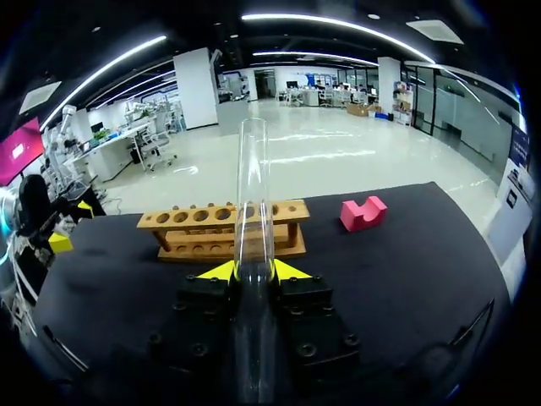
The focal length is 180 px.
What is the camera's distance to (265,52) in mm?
4517

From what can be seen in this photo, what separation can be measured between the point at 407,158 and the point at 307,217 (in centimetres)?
341.9

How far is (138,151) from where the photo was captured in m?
2.601

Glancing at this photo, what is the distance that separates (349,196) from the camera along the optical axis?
361 mm

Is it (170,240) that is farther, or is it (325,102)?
(325,102)

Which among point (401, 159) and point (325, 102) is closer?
point (401, 159)

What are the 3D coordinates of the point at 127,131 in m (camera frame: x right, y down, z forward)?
(-2.801, -1.387, 2.827)

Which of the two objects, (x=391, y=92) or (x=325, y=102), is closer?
(x=391, y=92)

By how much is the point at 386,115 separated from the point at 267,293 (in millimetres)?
6686

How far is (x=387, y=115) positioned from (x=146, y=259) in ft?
22.122

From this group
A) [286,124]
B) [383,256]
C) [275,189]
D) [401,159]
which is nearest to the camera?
[383,256]

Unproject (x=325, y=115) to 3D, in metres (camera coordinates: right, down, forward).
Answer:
(1.902, -2.382, 4.588)

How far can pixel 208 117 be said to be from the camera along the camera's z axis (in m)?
4.493

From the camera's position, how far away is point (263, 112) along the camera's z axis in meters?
4.873

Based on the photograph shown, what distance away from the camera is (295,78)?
5.483 metres

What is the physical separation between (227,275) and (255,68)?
699.9 centimetres

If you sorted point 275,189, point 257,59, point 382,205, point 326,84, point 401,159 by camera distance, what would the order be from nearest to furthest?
point 382,205
point 275,189
point 401,159
point 257,59
point 326,84

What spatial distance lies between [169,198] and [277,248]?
1938 millimetres

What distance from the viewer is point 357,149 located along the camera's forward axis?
8.625 feet

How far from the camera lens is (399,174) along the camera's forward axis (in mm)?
1920

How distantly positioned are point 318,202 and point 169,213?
0.278 m

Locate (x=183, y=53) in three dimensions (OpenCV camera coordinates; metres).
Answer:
(-2.088, -3.907, 3.351)

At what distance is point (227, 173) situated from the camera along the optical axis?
7.364 ft
